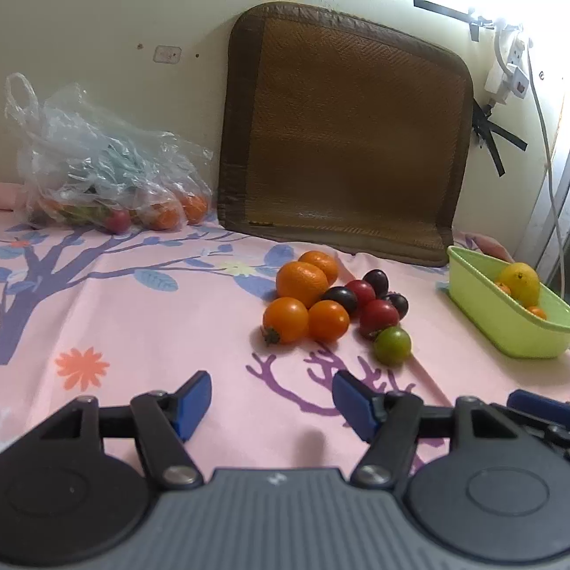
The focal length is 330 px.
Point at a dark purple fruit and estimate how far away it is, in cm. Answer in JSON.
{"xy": [340, 295], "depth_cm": 23.5}
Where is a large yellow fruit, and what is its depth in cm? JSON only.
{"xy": [521, 278], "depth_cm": 32.2}
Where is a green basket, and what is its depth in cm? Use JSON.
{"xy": [521, 335], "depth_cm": 23.5}
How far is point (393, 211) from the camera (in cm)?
45.6
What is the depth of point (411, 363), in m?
0.21
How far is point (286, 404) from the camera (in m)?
0.17
